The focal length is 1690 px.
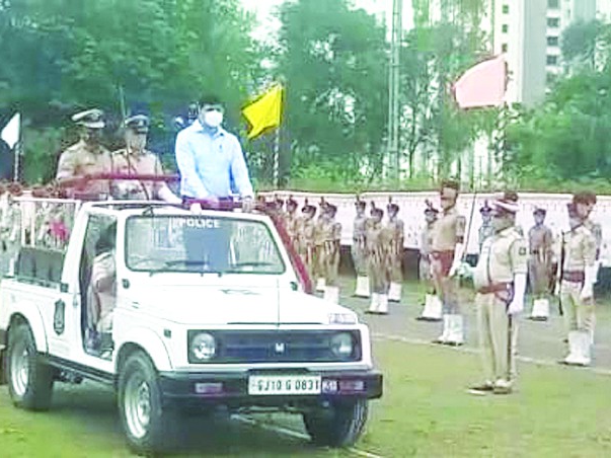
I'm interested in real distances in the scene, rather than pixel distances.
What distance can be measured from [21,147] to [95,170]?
44416mm

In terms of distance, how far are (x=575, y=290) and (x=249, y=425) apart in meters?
6.67

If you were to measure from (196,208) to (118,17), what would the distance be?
51592mm

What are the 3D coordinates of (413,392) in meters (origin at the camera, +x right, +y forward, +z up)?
(1.02, 15.94, -1.54)

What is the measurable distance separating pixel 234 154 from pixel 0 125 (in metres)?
50.1

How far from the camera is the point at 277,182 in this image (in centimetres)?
4527

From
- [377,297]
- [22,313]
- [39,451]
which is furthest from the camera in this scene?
[377,297]

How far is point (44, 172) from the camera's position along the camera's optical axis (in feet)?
194

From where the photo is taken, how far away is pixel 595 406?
1510cm

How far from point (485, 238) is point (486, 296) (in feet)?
4.84

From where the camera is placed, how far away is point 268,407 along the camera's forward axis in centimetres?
1174

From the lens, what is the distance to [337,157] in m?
69.8

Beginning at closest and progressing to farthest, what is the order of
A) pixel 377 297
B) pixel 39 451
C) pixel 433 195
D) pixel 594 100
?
pixel 39 451
pixel 377 297
pixel 433 195
pixel 594 100

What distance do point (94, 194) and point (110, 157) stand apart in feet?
2.46

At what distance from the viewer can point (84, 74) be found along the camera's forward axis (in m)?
61.6

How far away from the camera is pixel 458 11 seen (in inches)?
2732

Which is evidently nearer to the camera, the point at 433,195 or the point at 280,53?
the point at 433,195

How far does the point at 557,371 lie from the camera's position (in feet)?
59.8

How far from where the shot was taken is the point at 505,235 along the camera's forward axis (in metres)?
15.4

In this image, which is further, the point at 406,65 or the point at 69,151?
the point at 406,65

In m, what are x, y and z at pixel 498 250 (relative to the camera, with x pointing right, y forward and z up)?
(1.74, 15.30, -0.20)

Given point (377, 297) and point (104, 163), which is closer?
point (104, 163)

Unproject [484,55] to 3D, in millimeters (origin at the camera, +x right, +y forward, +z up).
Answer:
(6379, 60164, 6182)
